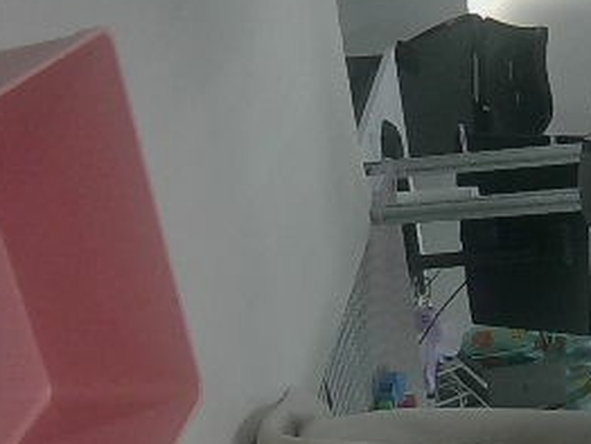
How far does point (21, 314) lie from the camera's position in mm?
664

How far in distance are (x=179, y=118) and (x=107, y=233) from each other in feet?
1.155

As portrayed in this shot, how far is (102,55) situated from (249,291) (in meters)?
0.565

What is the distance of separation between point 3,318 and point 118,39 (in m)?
0.298

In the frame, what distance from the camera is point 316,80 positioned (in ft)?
4.996

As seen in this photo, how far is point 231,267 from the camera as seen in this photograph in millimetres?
1078

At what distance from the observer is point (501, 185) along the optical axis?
8.165 ft

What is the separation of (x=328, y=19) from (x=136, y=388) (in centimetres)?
104.0

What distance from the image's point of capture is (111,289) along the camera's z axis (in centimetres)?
65.1

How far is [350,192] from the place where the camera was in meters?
1.692

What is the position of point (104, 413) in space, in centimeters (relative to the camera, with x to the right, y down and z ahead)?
(-12.1, 12.2, 66.6)

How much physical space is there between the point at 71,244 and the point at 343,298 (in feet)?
3.143

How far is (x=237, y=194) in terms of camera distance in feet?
3.660

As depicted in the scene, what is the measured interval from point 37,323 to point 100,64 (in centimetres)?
17.9

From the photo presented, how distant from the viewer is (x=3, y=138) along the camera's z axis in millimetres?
625

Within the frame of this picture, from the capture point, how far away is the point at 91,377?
2.240 ft

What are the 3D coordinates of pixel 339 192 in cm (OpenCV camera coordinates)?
(6.8, -4.5, 161.6)

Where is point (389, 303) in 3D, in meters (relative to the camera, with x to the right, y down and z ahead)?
(0.177, 0.153, 1.960)
